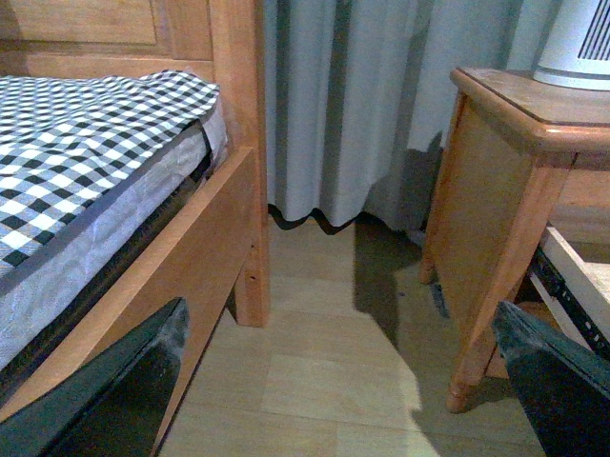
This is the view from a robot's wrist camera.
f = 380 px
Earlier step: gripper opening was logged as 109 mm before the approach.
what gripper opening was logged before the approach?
The logged gripper opening was 109 mm.
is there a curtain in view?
Yes, hanging at the back.
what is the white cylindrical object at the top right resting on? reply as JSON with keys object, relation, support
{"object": "white cylindrical object", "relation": "on", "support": "wooden cabinet"}
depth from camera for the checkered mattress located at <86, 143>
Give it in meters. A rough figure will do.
About 0.29 m.
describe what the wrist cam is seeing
A bedroom floor between a wooden bed with a checkered cover on the left and a wooden cabinet with an open drawer on the right, with a grey-blue curtain behind and dark gripper fingers at the lower edges.
